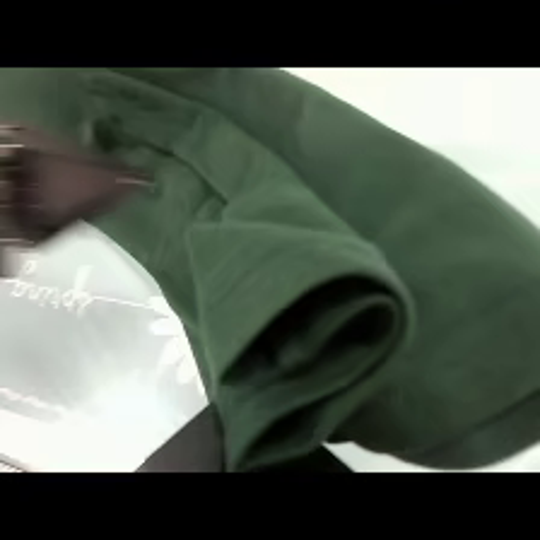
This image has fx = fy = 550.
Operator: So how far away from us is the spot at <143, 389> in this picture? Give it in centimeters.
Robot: 48.9 cm
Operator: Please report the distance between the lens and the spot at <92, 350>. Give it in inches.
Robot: 20.1 in
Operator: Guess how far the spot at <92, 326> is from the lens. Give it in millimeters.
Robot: 507 mm
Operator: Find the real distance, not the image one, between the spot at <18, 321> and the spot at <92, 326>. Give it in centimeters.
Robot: 9.5 cm
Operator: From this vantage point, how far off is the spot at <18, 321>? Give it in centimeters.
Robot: 54.9 cm
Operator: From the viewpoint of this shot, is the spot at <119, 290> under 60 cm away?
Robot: Yes
